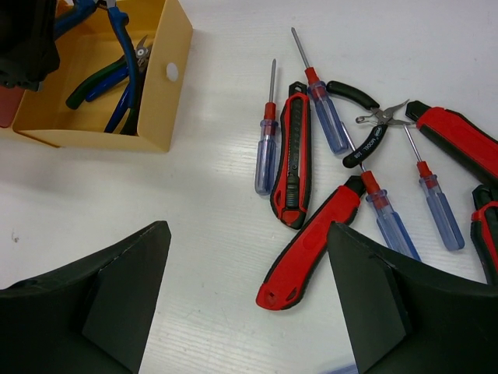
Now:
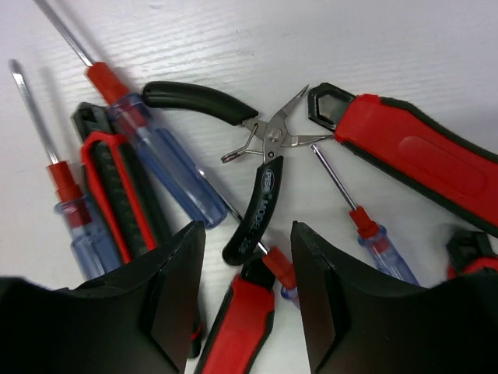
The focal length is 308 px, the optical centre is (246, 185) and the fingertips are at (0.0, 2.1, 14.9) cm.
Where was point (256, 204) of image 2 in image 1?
[369, 139]
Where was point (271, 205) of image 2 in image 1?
[376, 143]
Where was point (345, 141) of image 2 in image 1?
[422, 125]
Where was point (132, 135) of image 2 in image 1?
[315, 99]
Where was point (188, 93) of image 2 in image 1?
[348, 89]
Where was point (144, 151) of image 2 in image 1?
[318, 107]
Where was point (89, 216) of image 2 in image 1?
[275, 132]
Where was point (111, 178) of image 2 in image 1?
[295, 116]
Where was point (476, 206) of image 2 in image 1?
[491, 166]
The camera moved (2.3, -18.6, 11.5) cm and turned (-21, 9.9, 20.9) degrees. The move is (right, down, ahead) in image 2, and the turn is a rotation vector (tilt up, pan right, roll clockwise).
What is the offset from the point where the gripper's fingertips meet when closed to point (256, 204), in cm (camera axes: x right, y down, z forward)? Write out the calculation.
Same point in image 1: (369, 139)
Lens distortion: small
With the camera's turn undone = (369, 139) rotated by (21, -9.9, -20.9) degrees = (277, -19)
Shift in y = -19 − 204 = -223 px
Pixels from centre = -19 − 185 = -204 px
Depth = (focal length × move down − pixels from centre × move ahead) / shift = (308 × (-18.6) − (-204) × 11.5) / (-223) = (-5728.8 − (-2346)) / (-223) = -3382.8 / (-223) = 15.2 cm
Right of the camera = (x − centre x) × depth / focal length = (256 − 246) × 15.2 / 308 = 0.5 cm
Down from the camera = (y − centre y) × depth / focal length = (204 − 185) × 15.2 / 308 = 0.9 cm
Offset = (right, down, depth) − fingertips = (0.5, 0.9, 15.2) − (0.0, 2.1, 14.9) = (0.5, -1.2, 0.3) cm
Is that point where the fingertips would close? maybe
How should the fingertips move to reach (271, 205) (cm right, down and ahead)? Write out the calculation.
Same point in image 1: (376, 143)
Lens distortion: small
With the camera's turn undone = (376, 143) rotated by (21, -9.9, -20.9) degrees = (285, -17)
Shift in y = -17 − 205 = -222 px
Pixels from centre = -17 − 185 = -202 px
Depth = (focal length × move down − pixels from centre × move ahead) / shift = (308 × (-18.6) − (-202) × 11.5) / (-222) = (-5728.8 − (-2323)) / (-222) = -3405.8 / (-222) = 15.3 cm
Right of the camera = (x − centre x) × depth / focal length = (271 − 246) × 15.3 / 308 = 1.2 cm
Down from the camera = (y − centre y) × depth / focal length = (205 − 185) × 15.3 / 308 = 1.0 cm
Offset = (right, down, depth) − fingertips = (1.2, 1.0, 15.3) − (0.0, 2.1, 14.9) = (1.2, -1.1, 0.4) cm
Is that point where the fingertips would close? maybe
